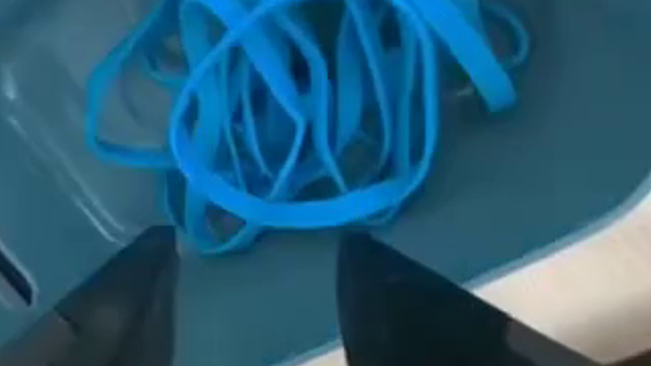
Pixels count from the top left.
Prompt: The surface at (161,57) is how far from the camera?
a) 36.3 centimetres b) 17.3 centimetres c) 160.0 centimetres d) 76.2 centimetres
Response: b

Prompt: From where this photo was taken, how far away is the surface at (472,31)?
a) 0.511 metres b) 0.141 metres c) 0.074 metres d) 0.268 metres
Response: b

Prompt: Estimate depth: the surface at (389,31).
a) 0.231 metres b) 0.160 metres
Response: b

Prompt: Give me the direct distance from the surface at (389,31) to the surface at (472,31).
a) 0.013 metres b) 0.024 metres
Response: b

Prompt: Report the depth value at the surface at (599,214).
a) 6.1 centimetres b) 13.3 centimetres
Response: b

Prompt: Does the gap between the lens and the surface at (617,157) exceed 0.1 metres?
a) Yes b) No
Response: a

